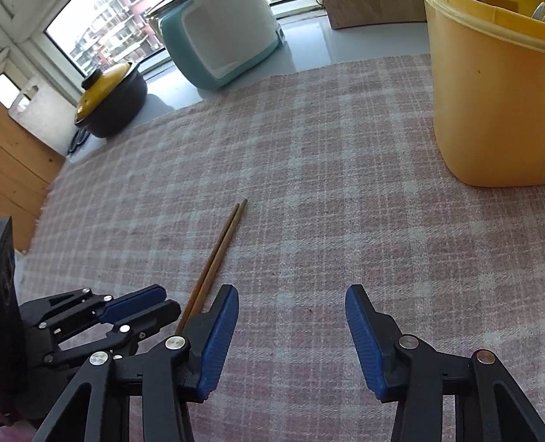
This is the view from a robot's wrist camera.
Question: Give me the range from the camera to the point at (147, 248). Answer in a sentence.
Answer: It's 26.0cm away.

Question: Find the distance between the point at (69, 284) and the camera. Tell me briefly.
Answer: Roughly 30.2cm.

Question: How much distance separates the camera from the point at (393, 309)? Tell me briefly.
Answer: 15.3cm from the camera.

